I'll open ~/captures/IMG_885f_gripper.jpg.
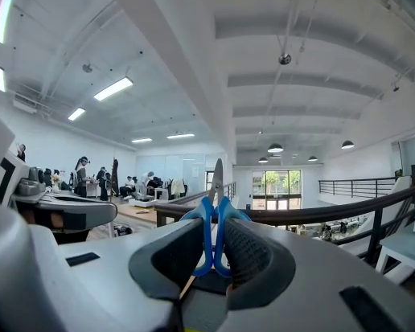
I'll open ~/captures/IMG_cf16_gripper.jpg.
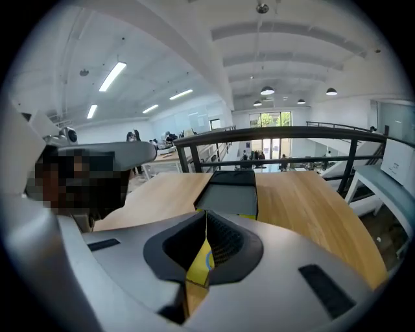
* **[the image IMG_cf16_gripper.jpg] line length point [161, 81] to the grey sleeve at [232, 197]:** 5.39 metres
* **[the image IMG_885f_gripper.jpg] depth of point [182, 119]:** 5.03 metres
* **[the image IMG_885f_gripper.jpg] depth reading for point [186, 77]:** 1.03 metres
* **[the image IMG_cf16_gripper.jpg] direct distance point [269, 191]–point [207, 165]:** 0.51 metres
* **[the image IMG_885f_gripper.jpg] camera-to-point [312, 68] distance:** 1.82 metres
